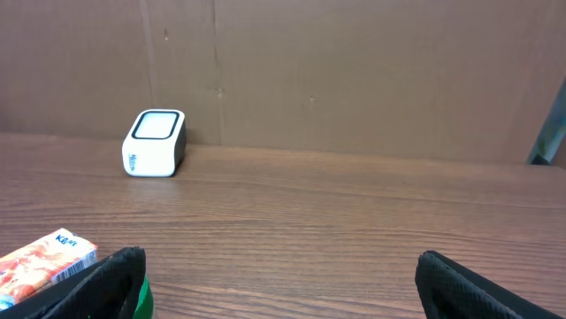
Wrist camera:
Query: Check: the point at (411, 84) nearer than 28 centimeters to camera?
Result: no
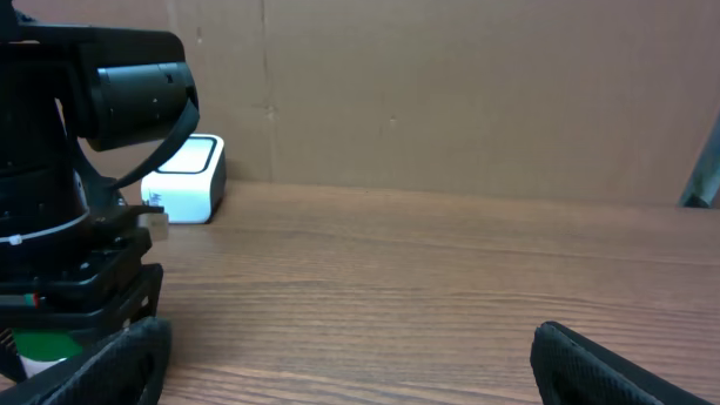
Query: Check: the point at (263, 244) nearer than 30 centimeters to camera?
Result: no
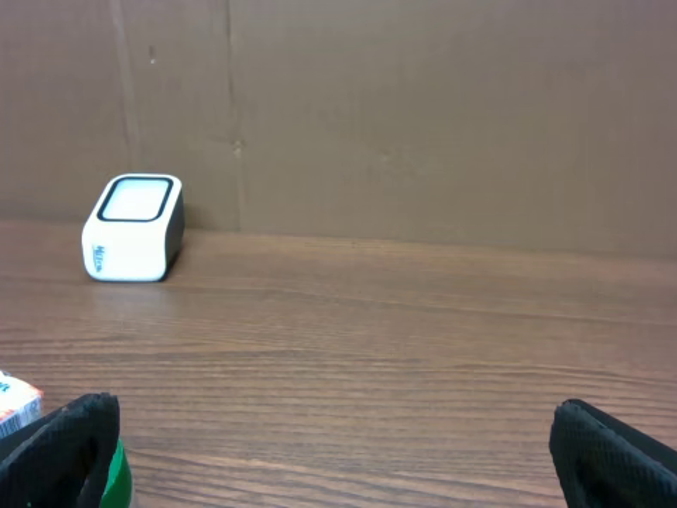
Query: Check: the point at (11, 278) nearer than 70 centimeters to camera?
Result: yes
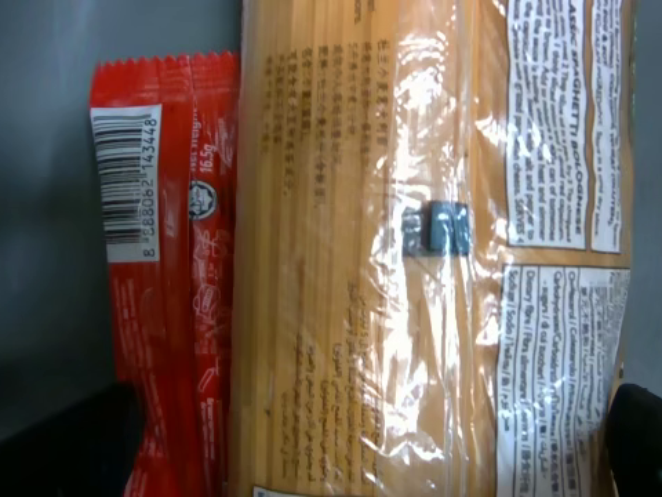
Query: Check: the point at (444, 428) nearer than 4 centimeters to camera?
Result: no
